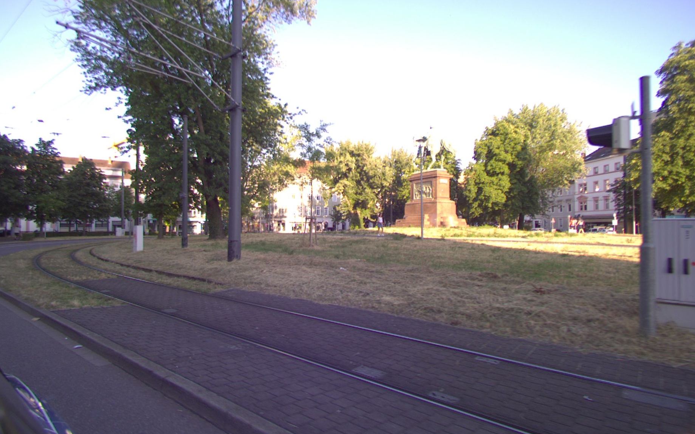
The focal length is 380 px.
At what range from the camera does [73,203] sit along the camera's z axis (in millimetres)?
53904

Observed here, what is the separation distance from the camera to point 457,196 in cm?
5679

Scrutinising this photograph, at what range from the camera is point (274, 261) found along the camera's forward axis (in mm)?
12188

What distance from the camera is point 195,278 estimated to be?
10449 millimetres

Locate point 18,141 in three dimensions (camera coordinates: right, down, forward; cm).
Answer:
(-4133, -919, 4649)

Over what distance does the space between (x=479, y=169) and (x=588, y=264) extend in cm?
4345

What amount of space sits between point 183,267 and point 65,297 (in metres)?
4.24

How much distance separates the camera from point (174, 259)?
13.9m

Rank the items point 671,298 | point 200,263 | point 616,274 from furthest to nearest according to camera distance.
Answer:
point 200,263 → point 616,274 → point 671,298

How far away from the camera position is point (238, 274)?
1000 centimetres

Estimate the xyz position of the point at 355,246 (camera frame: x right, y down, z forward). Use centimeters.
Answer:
(37, 143, 1859)

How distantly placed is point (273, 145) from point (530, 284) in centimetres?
2174

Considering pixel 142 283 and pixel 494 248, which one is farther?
pixel 494 248

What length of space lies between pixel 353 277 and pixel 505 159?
1825 inches

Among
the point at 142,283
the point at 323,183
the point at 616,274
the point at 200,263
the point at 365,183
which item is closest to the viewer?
the point at 616,274

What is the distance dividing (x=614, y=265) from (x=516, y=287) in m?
4.80

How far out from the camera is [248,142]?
2697cm

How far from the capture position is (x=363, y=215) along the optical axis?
75.4 metres

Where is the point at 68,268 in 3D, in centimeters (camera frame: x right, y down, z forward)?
(-1057, 190, 1405)

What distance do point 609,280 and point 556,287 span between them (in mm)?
2147

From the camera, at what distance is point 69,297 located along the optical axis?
771 centimetres

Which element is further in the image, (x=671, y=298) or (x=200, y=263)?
(x=200, y=263)

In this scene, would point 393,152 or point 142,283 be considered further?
point 393,152
